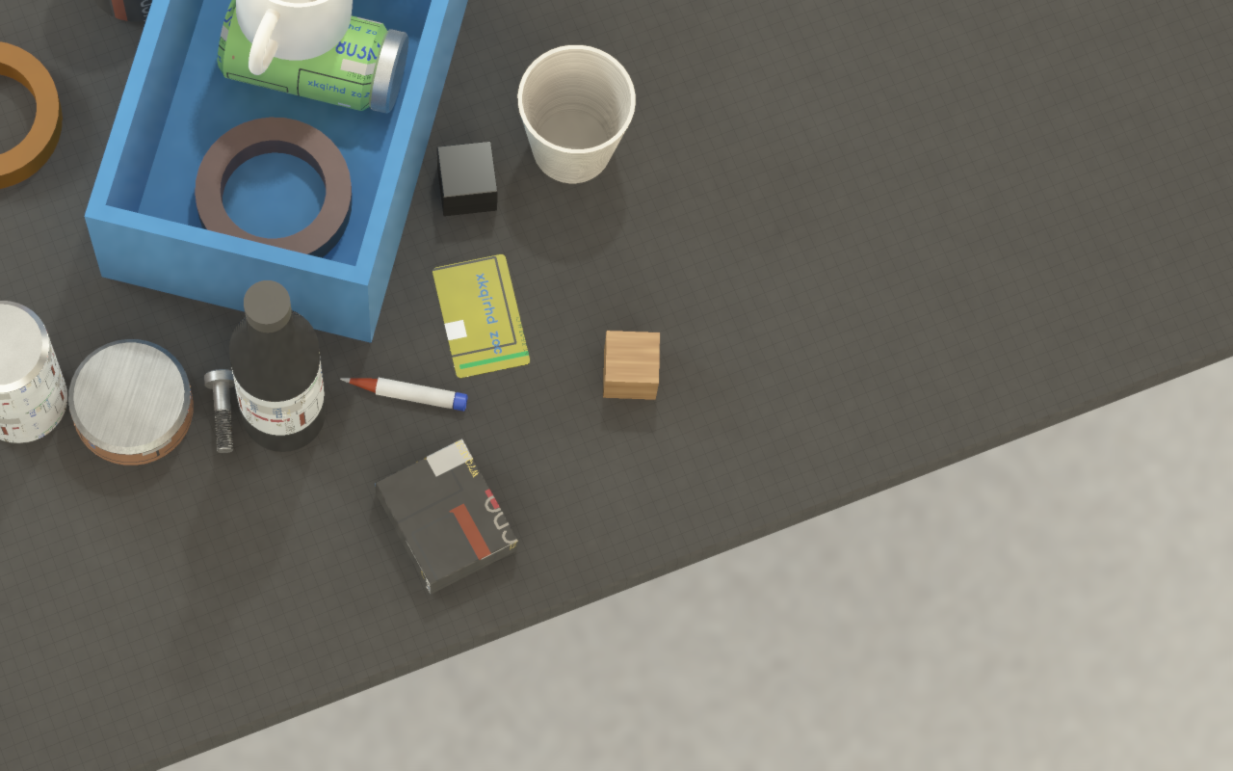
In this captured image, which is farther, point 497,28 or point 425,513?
point 497,28

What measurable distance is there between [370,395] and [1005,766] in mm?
1031

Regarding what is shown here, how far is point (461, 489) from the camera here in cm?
226.8

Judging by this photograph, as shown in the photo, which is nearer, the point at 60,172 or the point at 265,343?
the point at 265,343

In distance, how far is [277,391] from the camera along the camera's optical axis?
2170mm

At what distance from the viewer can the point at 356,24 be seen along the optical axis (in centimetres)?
233.7

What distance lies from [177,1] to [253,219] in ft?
0.546

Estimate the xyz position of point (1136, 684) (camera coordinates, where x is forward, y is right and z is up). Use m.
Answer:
(3.143, 0.503, -0.290)

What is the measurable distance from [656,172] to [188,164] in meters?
0.341

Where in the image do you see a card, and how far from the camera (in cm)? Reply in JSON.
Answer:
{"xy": [481, 316], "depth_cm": 233.8}

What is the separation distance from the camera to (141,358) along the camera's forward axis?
2.279 meters

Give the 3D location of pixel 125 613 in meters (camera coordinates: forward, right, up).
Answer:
(2.257, -0.341, -0.158)

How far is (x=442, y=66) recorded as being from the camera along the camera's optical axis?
2.353 m

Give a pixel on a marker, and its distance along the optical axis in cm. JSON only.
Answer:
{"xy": [411, 392], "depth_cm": 230.5}

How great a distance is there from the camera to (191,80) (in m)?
2.381

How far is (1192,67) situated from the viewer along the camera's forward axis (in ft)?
7.968

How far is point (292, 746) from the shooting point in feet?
10.113

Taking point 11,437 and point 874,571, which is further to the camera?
point 874,571

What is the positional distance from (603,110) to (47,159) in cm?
40.6
